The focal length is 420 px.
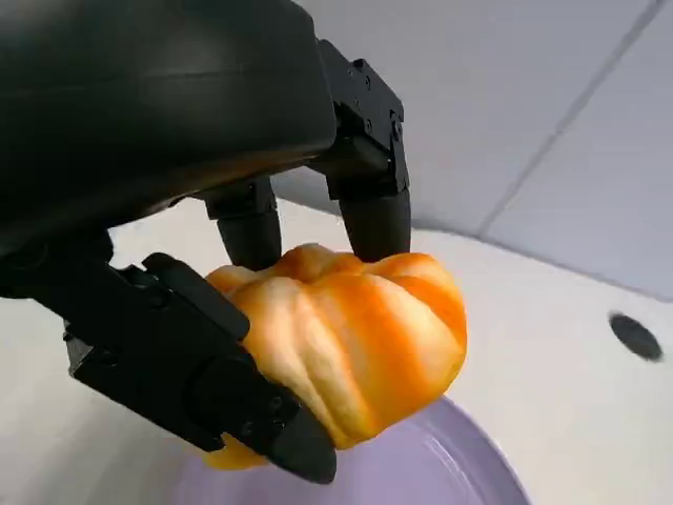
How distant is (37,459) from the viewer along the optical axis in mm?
195

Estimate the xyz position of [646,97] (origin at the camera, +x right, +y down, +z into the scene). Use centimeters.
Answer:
(23.4, -12.1, 31.5)

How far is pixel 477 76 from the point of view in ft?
1.05

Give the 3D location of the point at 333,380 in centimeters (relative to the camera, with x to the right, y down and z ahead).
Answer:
(-0.2, 3.1, 10.3)

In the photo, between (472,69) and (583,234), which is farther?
(583,234)

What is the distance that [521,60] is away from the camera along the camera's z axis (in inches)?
12.13

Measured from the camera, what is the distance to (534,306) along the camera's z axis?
400 mm

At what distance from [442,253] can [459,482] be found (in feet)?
0.71

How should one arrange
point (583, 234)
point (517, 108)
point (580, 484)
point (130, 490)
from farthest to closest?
point (583, 234) > point (517, 108) > point (580, 484) > point (130, 490)

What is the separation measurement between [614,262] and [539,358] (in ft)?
0.54

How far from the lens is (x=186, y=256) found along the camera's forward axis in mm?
305

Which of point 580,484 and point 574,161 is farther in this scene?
point 574,161

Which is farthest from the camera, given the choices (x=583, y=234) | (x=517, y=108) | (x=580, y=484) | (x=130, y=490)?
(x=583, y=234)

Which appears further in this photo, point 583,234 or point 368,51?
point 583,234

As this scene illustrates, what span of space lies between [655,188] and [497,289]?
16.4 centimetres

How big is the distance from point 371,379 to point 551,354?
1.031 feet

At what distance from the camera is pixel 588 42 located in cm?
29.2

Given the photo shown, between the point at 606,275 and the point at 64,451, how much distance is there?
494mm

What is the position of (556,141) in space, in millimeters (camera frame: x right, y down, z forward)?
(183, -96, 350)

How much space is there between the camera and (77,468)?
0.20 meters

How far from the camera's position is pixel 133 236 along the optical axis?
30.2 centimetres

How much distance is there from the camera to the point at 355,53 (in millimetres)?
322

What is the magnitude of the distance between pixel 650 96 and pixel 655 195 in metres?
0.10
